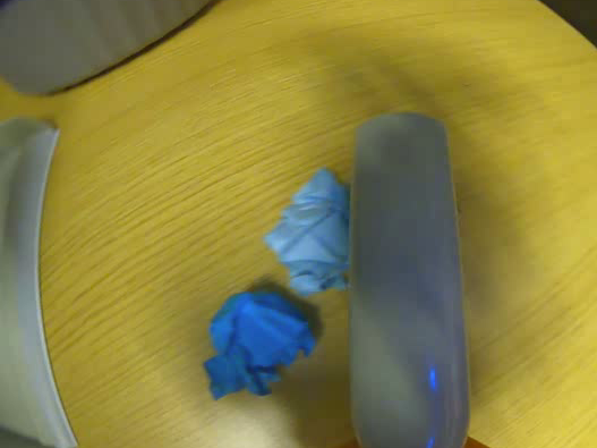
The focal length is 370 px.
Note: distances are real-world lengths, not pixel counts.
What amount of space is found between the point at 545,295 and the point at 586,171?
3.49 inches

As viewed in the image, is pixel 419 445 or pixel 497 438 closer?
pixel 419 445

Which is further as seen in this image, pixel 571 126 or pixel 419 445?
pixel 571 126

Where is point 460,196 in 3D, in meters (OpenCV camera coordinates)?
(0.075, -0.017, 0.158)

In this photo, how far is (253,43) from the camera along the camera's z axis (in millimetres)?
197

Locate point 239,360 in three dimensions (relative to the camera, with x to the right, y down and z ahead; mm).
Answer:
(-25, 58, 131)

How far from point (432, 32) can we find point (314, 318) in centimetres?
19.9

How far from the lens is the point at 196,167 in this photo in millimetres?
175

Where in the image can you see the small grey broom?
[408,305]

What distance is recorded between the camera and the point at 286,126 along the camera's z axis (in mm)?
176

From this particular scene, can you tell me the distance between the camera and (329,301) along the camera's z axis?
15.2 cm

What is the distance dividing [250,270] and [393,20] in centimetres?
18.8

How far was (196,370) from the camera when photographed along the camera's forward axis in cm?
15.1

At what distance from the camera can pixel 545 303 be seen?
0.14 m

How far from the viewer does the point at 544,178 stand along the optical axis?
0.16 m

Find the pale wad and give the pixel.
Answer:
(314, 231)

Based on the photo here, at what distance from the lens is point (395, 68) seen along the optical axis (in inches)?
7.11

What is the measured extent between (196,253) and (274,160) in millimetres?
60

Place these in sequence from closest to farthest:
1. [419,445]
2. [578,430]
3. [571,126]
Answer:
[419,445] → [578,430] → [571,126]

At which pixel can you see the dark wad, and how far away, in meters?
[255,339], 0.134 meters
